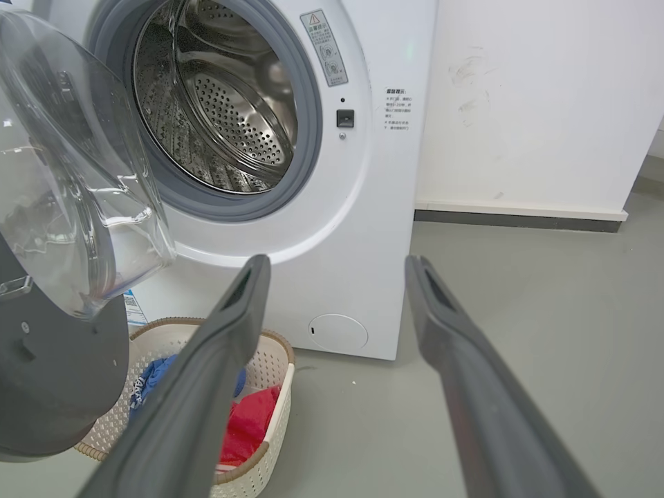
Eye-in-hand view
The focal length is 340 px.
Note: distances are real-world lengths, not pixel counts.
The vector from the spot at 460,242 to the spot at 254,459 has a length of 846mm.
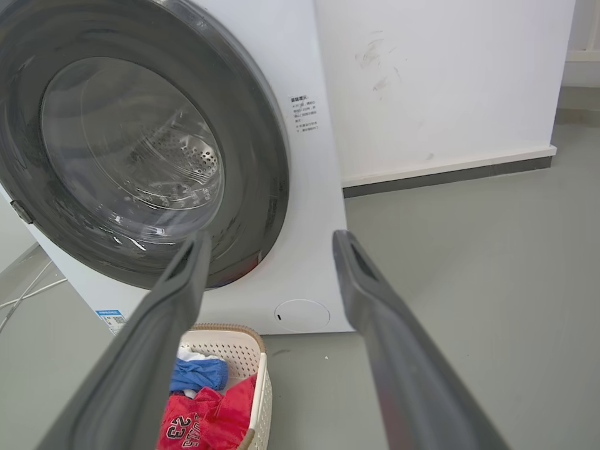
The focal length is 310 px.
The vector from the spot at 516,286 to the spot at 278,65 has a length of 709mm.
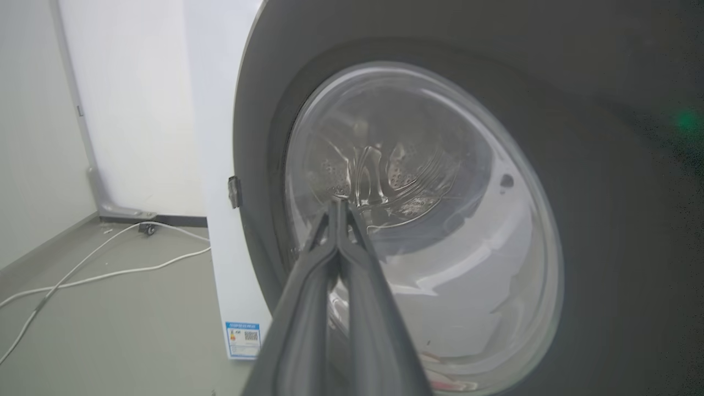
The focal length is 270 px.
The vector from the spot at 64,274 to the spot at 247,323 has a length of 756mm.
